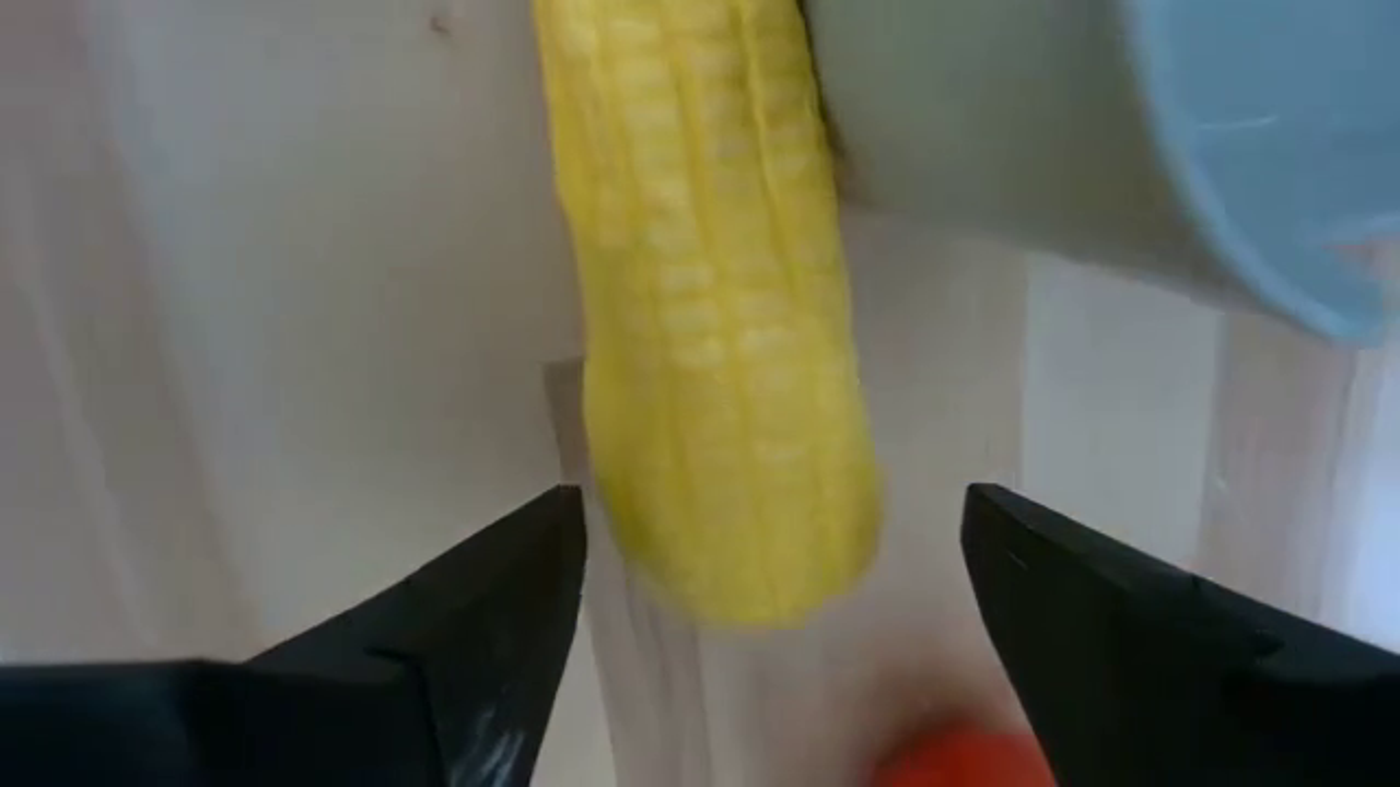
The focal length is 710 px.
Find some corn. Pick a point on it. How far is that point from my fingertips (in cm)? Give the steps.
Where the fingertips would meet: at (775, 523), depth ≈ 10.9 cm
Corn: at (712, 329), depth ≈ 8.3 cm
Forward = object depth − fingertip depth = 8.3 − 10.9 = -2.6 cm
Right of the fingertips ≈ -1.0 cm
Down from the fingertips ≈ -2.7 cm
Total distance = √(forward² + right² + down²) = √((-2.6)² + (-1.0)² + (-2.7)²) = 3.9 cm
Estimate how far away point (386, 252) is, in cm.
10.5
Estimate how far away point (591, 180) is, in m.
0.081
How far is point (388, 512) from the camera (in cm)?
11.6
